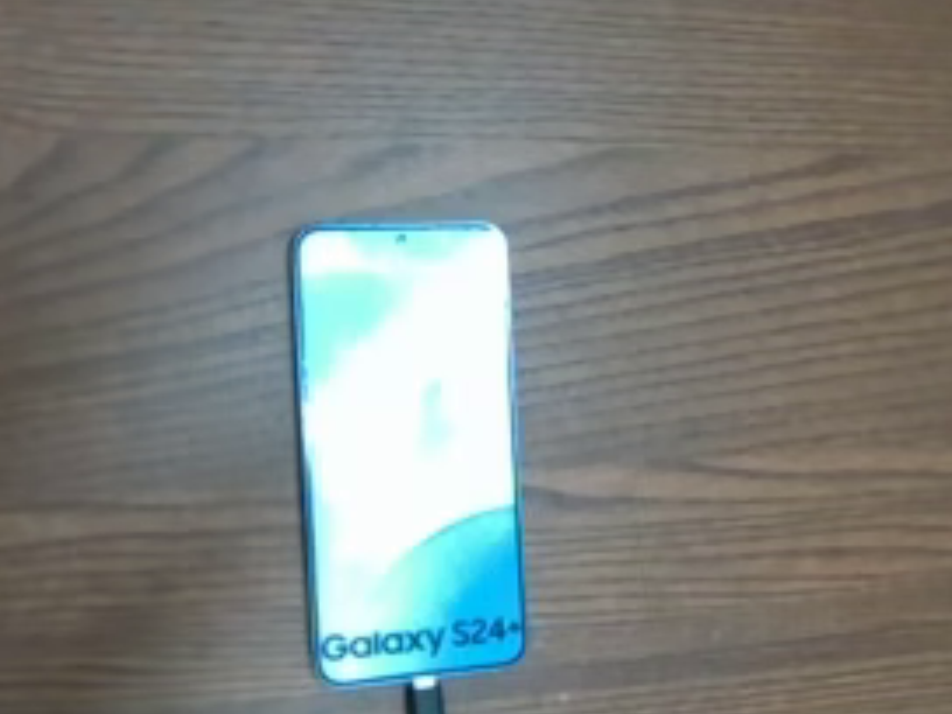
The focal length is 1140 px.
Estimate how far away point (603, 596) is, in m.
0.426
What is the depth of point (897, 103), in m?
0.472
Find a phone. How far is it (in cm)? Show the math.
Location: (397, 281)
Edge pixels: (397, 225), (419, 673)
Span in the image = sqrt((419 - 397)**2 + (673 - 225)**2) = 449 px
Real span ~ 15.6 cm
Distance = focal length * real span / span in the image = 1140 * 15.6 / 449 = 39.6 cm
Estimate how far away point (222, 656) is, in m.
0.386
